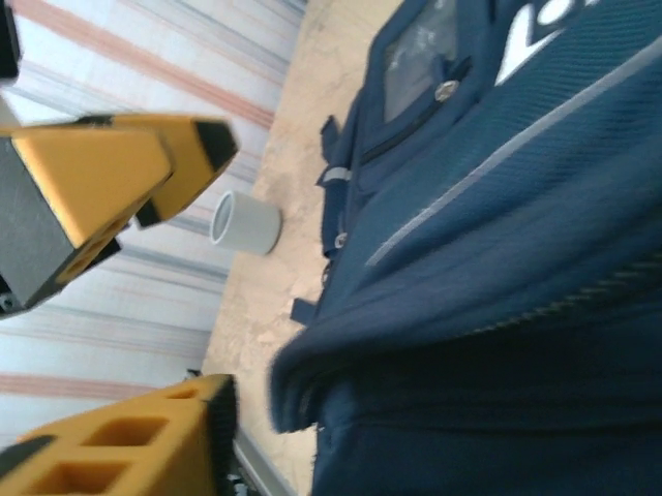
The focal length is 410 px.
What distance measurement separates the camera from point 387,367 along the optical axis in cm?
9.2

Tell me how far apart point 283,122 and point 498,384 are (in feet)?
1.99

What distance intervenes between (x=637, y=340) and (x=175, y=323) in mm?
694

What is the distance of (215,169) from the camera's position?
181 millimetres

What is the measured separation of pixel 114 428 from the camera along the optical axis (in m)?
0.07

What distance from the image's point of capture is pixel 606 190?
0.08 meters

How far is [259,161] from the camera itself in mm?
733

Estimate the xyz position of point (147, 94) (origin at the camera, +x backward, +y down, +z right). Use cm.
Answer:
(-62.9, -23.9, -29.1)

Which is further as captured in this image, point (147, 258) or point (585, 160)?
point (147, 258)

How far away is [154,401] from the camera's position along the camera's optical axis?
76 mm

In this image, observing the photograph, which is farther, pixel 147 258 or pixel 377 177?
pixel 147 258

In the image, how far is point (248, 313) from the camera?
1.851 ft

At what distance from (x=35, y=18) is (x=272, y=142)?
1.161 feet

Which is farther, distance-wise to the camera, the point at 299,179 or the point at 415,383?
the point at 299,179

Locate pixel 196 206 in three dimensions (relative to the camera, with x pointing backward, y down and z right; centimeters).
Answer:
(-68.3, -6.9, -23.1)

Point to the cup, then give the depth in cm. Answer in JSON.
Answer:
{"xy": [245, 222], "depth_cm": 51.7}

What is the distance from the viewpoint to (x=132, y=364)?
0.65 metres

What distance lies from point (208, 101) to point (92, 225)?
2.073 ft
